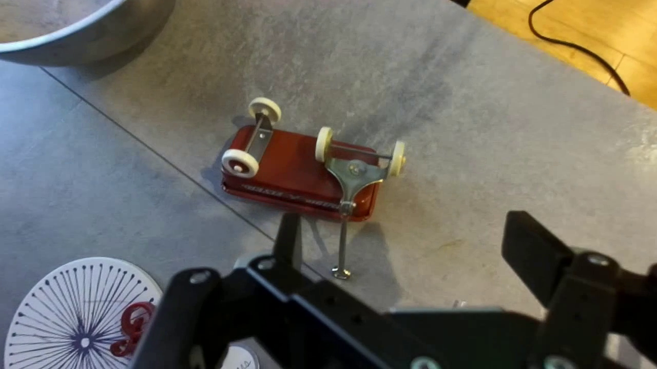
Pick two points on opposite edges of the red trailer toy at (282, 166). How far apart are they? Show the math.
True span: about 9.9 cm
Opposite edges: (231, 140), (372, 211)
Span in the image = sqrt((372 - 231)^2 + (211 - 140)^2) = 158 px
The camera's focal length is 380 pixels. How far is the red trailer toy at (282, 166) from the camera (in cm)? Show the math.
Depth = focal length * true span / span in the image = 380 * 9.9 / 158 = 23.8 cm
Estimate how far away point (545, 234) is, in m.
0.134
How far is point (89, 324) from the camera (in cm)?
23.2
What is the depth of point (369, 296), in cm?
23.5
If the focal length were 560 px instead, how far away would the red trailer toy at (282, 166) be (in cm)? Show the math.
Depth = focal length * true span / span in the image = 560 * 9.9 / 158 = 35.1 cm
